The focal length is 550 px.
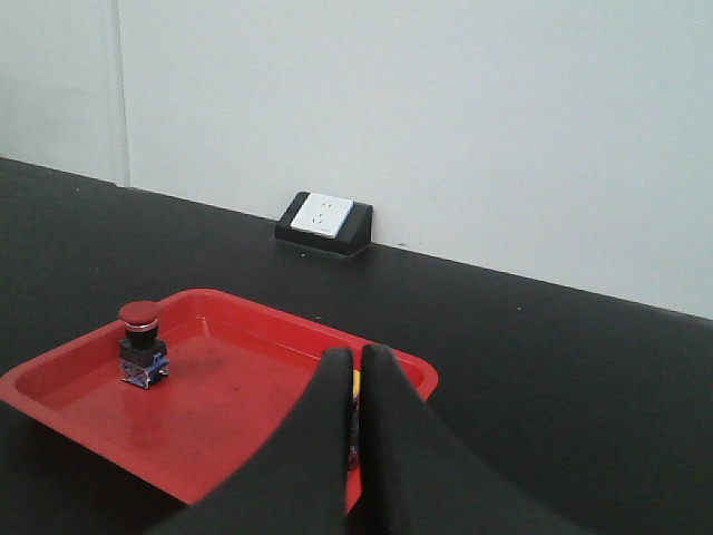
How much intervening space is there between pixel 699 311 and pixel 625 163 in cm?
24.2

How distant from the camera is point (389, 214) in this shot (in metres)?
0.97

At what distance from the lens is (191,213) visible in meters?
1.07

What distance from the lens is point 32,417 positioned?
1.440 feet

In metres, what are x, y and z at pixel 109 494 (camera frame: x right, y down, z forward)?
(-0.182, 0.183, 0.416)

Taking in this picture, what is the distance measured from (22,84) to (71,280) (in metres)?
0.76

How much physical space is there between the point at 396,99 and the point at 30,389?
0.65 metres

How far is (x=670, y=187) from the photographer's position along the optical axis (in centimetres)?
77.2

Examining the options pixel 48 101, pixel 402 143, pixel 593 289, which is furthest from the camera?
pixel 48 101

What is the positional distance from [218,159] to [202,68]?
0.17 meters

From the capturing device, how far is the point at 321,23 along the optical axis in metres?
0.92

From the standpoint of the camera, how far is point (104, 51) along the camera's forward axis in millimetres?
1134

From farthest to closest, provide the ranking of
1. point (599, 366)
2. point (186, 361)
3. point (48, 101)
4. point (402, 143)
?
point (48, 101) → point (402, 143) → point (599, 366) → point (186, 361)

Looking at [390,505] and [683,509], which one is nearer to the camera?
[390,505]

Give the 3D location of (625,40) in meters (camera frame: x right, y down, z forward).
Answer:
(0.364, -0.280, 0.743)

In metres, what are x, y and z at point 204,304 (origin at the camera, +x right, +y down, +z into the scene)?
(-0.180, 0.067, 0.668)

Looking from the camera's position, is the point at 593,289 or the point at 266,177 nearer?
the point at 593,289

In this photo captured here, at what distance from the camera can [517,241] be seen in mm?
885

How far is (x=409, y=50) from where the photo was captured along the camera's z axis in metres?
0.87

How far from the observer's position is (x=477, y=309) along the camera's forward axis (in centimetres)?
76.5

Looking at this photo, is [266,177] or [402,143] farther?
[266,177]

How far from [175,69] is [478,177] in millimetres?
620

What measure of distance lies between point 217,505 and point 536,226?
85.9 centimetres
